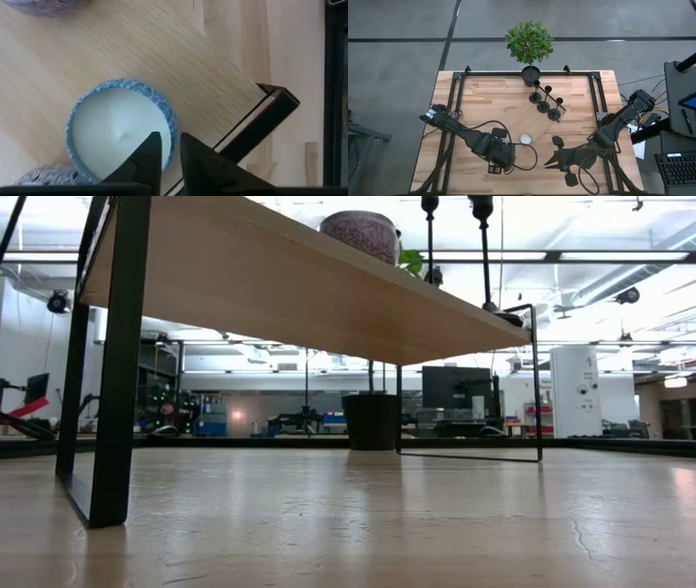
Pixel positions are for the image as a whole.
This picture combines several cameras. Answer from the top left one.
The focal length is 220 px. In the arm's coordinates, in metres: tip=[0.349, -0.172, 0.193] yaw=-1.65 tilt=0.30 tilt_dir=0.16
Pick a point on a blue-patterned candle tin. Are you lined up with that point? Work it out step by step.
Blue-patterned candle tin: pixel (111, 132)
Where the gripper would land: (172, 141)
Offset right in the picture ≈ -0.032 m
Offset up in the picture ≈ 0.003 m
Picture right, in the arm's axes = (cos(yaw), sin(yaw)) = (cos(-1.65), sin(-1.65)) = (-0.079, -0.997)
Picture up, in the arm's axes = (-sin(yaw), cos(yaw)) = (0.997, -0.079)
Move = offset right × picture right + offset up × picture up = -0.032 × (-0.079, -0.997) + 0.003 × (0.997, -0.079) = (0.006, 0.032) m
Target = tip + move = (0.349, -0.172) + (0.006, 0.032) = (0.355, -0.140) m
Distance to move = √(0.006² + 0.032²) = 0.033 m
Lined up (within 0.02 m)? 0.033 ≥ 0.02, so no
